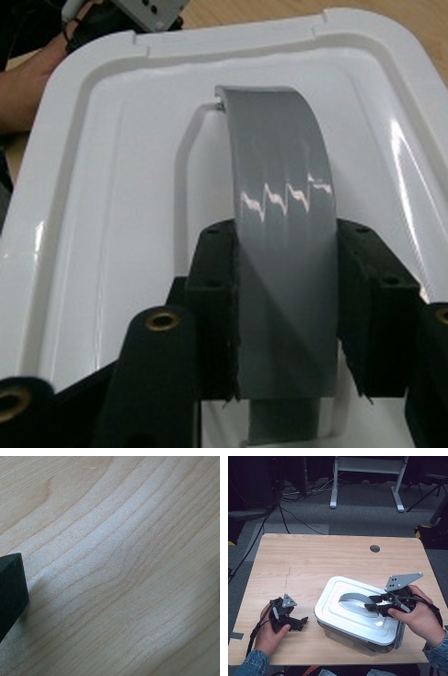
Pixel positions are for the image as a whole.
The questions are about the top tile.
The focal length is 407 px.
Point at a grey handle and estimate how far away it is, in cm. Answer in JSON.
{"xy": [277, 160], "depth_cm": 11.3}
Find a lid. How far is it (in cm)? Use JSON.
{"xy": [117, 187], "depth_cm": 21.6}
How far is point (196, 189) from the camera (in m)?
0.213
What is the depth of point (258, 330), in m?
0.095
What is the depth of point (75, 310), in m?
0.187
